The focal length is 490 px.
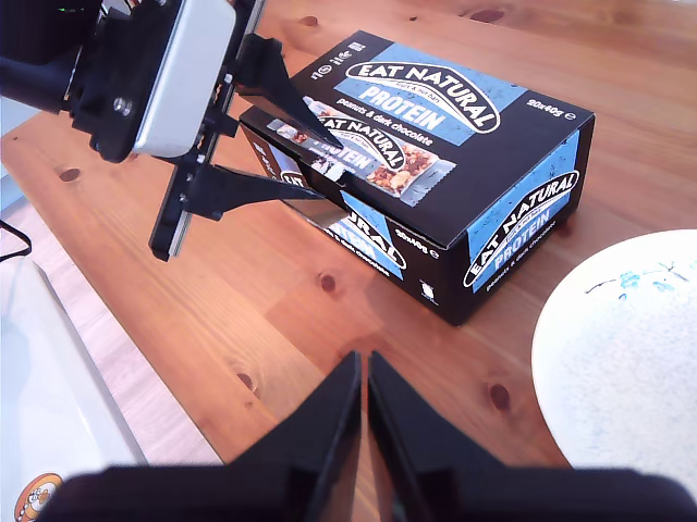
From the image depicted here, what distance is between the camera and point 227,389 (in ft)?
1.174

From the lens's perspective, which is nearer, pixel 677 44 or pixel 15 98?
pixel 15 98

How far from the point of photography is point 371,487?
0.293m

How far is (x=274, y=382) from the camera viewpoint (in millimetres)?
352

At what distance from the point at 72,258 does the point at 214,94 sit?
321 millimetres

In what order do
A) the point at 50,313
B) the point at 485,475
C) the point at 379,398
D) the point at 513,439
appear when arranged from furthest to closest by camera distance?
1. the point at 50,313
2. the point at 513,439
3. the point at 379,398
4. the point at 485,475

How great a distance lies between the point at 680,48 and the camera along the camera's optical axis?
1.506ft

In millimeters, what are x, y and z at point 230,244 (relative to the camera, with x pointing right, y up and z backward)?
(-115, 18, -452)

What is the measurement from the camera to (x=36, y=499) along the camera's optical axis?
34.1 centimetres

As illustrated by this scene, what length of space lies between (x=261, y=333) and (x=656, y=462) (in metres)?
0.265

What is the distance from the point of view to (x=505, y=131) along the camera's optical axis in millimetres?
317

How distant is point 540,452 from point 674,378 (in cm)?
8.6

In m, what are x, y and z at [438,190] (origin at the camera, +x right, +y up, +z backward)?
(0.050, 0.044, -0.299)

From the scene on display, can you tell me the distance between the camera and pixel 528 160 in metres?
0.297

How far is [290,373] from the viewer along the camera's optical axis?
1.159 feet

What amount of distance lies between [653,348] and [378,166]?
200 mm

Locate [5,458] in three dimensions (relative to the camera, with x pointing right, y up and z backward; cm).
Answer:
(-26.3, -14.6, -36.8)

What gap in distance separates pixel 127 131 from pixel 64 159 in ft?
1.706

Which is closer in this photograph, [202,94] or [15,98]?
[202,94]

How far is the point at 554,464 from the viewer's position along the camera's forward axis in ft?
0.904

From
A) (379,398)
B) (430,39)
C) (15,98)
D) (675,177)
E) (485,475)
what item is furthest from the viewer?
(430,39)

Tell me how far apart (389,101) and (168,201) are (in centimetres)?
17.9
